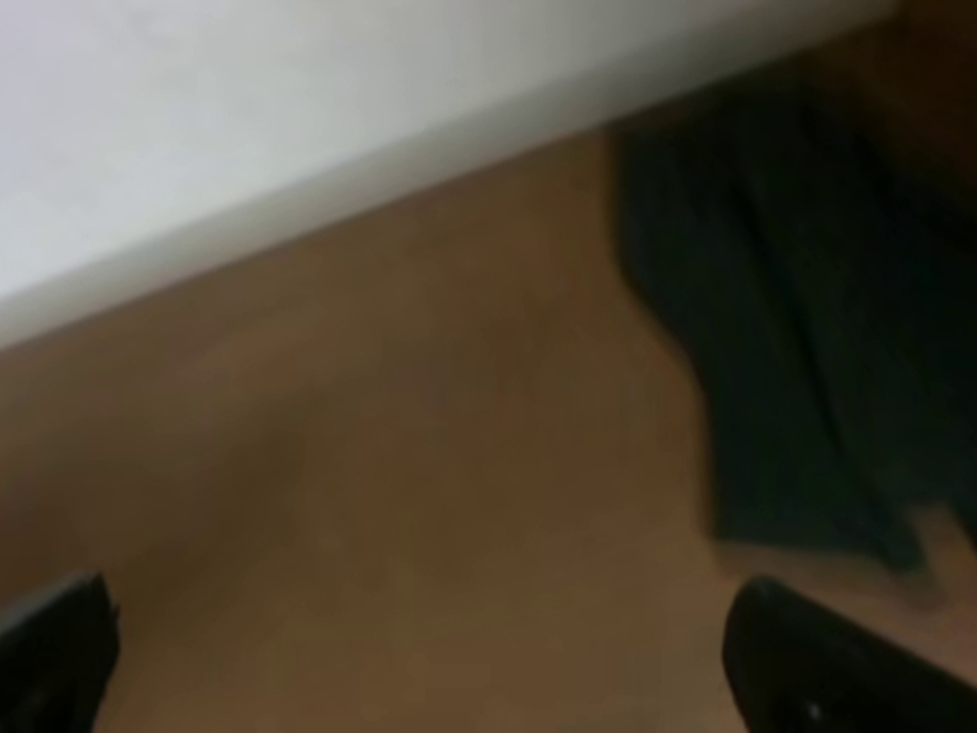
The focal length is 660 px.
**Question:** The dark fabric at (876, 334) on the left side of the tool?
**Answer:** nope

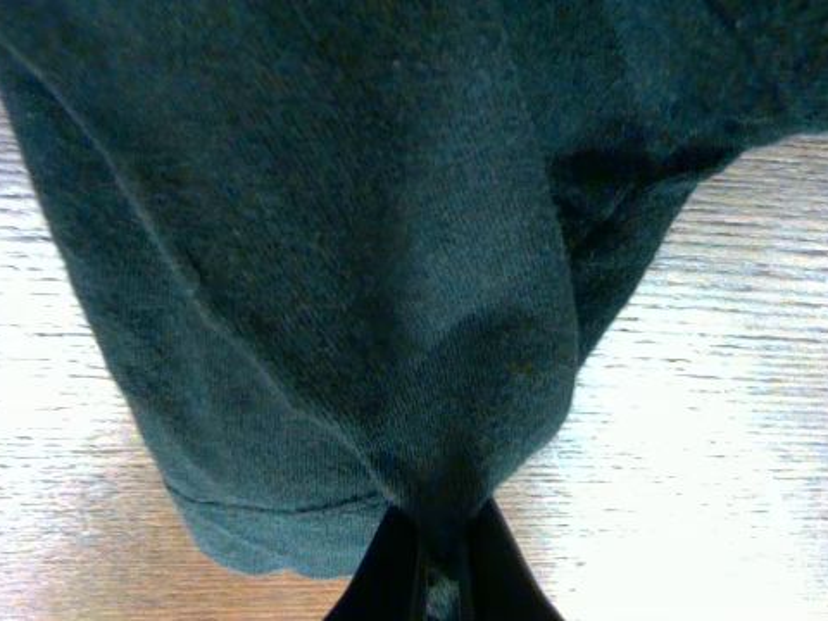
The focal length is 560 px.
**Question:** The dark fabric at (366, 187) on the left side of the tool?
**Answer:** yep

